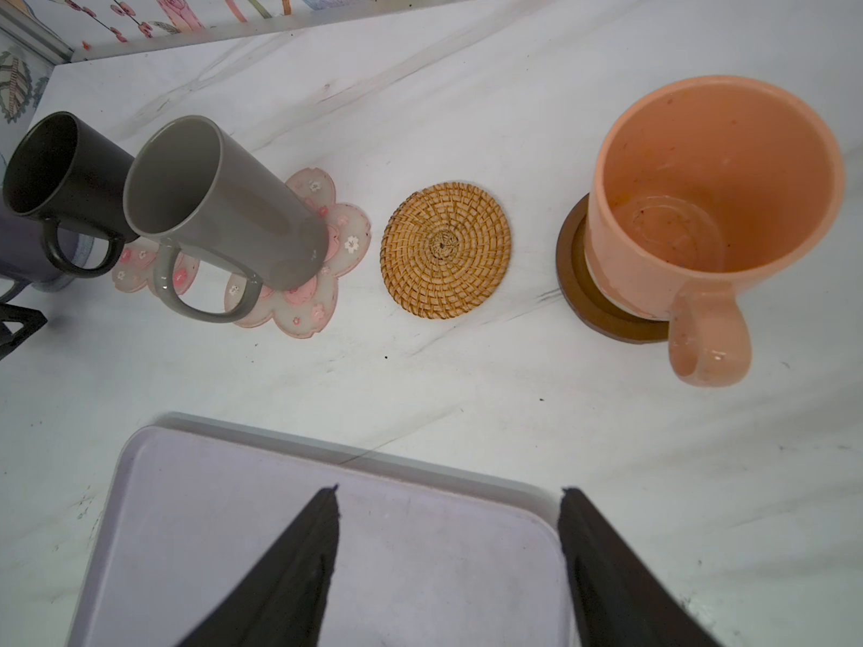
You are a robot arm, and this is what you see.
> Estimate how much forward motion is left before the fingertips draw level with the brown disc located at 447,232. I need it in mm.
222 mm
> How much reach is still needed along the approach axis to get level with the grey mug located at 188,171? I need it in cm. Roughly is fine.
21 cm
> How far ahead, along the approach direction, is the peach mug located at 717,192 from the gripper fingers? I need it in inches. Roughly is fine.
6 in
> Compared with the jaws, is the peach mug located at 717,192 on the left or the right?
right
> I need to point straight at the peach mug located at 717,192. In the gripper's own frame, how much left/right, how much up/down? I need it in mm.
152 mm to the right; 52 mm up
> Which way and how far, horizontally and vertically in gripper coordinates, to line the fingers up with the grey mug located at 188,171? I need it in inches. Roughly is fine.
7 in to the left; 2 in up
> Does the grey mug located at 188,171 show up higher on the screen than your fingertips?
yes
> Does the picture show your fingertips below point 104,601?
no
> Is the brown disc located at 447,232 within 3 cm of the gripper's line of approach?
yes
